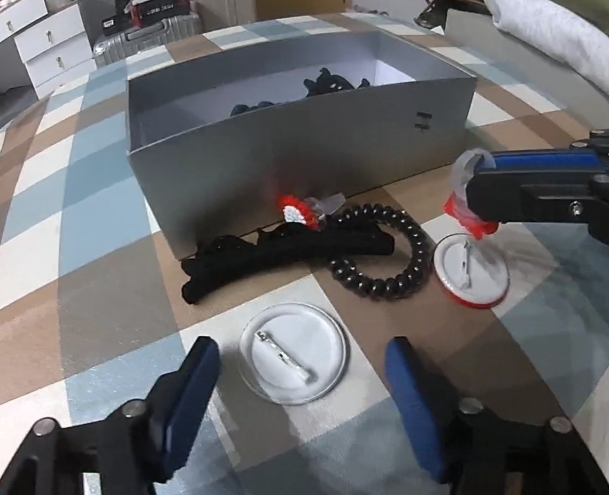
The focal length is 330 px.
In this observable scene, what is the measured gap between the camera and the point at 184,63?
0.167m

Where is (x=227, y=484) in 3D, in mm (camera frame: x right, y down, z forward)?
(-27, 83, 92)

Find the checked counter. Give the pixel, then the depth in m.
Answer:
(99, 196), 0.189 m

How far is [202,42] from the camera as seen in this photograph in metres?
0.403

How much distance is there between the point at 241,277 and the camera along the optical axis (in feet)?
0.482

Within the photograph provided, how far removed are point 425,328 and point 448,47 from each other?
1.481ft

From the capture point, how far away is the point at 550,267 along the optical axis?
147mm

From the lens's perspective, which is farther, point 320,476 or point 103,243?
point 103,243

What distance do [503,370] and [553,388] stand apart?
3.0cm

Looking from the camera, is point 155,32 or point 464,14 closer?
point 464,14

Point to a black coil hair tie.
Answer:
(419, 254)

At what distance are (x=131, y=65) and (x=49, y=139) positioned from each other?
18.6cm

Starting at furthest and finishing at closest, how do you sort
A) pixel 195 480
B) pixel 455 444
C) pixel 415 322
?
pixel 415 322 → pixel 195 480 → pixel 455 444

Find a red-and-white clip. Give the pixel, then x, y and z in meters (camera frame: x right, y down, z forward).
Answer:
(299, 211), at (-0.002, -0.016, 0.145)

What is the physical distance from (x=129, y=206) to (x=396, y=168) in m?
0.160

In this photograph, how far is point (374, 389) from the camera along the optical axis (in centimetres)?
11.4

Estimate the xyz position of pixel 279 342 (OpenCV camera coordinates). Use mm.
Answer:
(-10, 38, 127)

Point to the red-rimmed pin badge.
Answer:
(471, 270)

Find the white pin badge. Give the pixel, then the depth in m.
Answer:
(294,360), 0.121 m

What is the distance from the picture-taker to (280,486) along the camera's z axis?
92mm

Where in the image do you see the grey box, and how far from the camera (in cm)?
(302, 148), 13.9 cm

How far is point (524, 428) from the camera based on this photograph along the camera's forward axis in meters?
0.060

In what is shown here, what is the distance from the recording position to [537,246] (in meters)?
0.156
